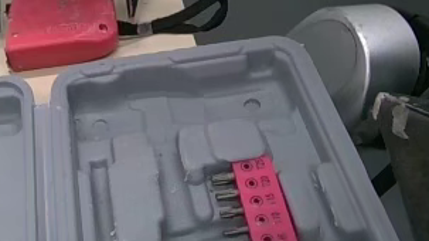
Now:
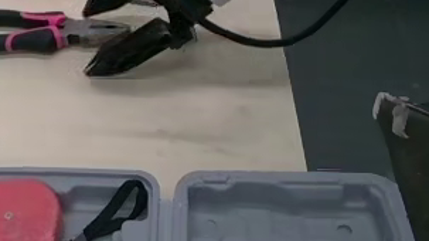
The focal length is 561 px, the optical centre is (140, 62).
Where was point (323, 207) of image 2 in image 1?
[222, 82]
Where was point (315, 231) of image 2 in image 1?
[216, 110]
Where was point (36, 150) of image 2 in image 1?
out of view
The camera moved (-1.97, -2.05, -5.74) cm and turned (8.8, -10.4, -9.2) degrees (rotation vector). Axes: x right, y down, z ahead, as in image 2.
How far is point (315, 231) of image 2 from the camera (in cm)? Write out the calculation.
Same point in image 1: (216, 110)
Lens distortion: small
Without the rotation = (216, 110) rotated by (-8.8, 10.4, 9.2) degrees = (310, 224)
Shift in y = 224 − 231 = -7 px, too small to triangulate
Estimated depth ≈ 29.5 cm
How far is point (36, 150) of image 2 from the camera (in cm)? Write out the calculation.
Same point in image 1: out of view, so can't triangulate
Estimated depth ≈ 36.7 cm
